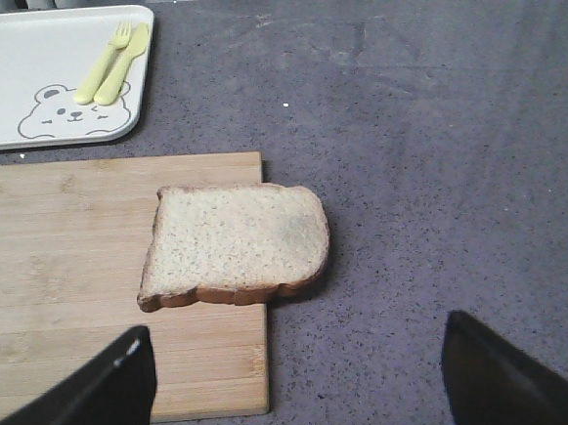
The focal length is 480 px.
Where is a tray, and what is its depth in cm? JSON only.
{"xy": [38, 53], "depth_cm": 58.9}
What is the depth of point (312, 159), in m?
0.470
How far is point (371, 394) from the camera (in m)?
0.324
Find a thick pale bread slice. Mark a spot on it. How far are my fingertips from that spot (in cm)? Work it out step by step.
Where the fingertips would meet: pixel (305, 355), depth ≈ 11.7 cm
Thick pale bread slice: pixel (234, 244), depth ≈ 36.7 cm
Ahead = object depth - fingertip depth = 36.7 - 11.7 = 25.0 cm
Right of the fingertips ≈ -4.8 cm
Down from the fingertips ≈ -1.6 cm
Total distance = √(ahead² + right² + down²) = √(25.0² + (-4.8)² + (-1.6)²) = 25.5 cm
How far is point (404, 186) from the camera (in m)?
0.444
